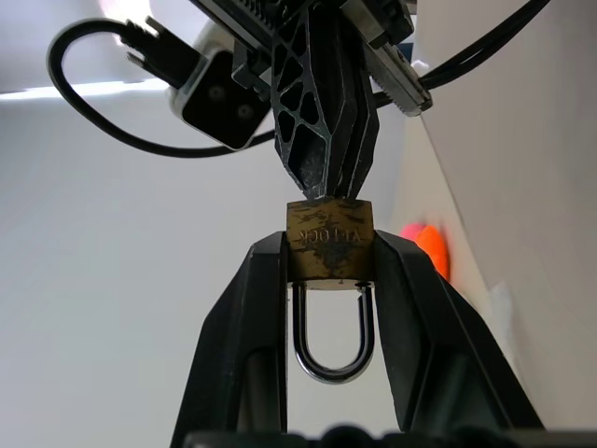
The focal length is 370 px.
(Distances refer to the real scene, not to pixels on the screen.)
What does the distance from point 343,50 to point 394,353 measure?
0.088 metres

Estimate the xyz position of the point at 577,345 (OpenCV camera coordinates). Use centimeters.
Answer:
(17.6, 7.6, 22.9)

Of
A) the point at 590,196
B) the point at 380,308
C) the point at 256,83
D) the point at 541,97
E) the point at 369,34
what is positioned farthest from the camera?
the point at 541,97

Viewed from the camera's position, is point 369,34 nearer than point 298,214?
No

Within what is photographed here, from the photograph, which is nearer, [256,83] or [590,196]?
[256,83]

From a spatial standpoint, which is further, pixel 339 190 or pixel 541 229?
pixel 541 229

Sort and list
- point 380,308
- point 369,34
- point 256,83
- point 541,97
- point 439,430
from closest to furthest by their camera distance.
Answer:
point 439,430, point 380,308, point 369,34, point 256,83, point 541,97

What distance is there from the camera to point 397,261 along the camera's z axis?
79mm

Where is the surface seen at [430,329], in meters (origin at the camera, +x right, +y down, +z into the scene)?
(0.023, 0.018, 0.062)

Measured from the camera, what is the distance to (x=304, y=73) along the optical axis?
0.351 ft

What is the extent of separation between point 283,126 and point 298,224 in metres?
0.034

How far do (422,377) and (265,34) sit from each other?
12.3 centimetres

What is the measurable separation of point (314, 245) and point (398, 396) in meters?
0.038

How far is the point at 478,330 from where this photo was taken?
64 millimetres

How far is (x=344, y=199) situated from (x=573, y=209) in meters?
0.204

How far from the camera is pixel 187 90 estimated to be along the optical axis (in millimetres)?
175

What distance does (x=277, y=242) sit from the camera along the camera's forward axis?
0.091 m

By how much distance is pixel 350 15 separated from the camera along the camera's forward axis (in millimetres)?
119

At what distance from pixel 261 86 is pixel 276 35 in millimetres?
32

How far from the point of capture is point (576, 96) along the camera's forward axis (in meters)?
0.220

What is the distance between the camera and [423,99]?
149 mm

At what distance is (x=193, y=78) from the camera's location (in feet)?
0.572

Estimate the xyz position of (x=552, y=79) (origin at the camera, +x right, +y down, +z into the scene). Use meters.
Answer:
(0.170, -0.098, 0.243)
